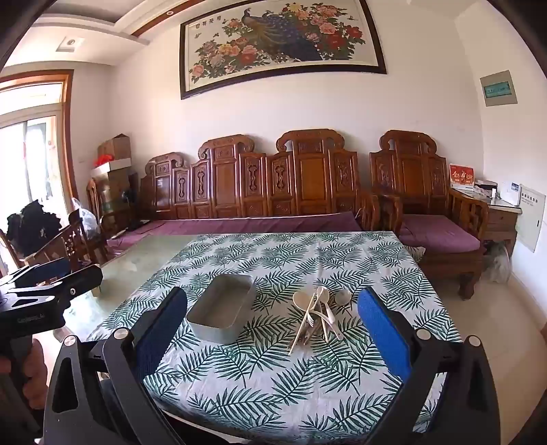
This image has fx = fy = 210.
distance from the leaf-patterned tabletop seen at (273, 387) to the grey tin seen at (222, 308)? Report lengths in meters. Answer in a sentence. The real-world distance between the leaf-patterned tabletop seen at (273, 387) and the grey tin seen at (222, 308) is approximately 0.270 meters.
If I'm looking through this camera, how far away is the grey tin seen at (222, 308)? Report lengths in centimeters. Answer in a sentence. From the viewpoint of this photo, the grey tin seen at (222, 308) is 52.3 centimeters away.
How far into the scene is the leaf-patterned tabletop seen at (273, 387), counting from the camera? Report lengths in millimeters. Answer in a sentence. The leaf-patterned tabletop seen at (273, 387) appears at a camera distance of 300 millimeters.
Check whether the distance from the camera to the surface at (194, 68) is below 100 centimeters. nope
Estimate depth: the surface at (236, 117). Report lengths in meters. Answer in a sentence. The surface at (236, 117) lies at roughly 1.539 meters from the camera.
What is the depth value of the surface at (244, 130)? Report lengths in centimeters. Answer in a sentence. The depth of the surface at (244, 130) is 156.7 centimeters.
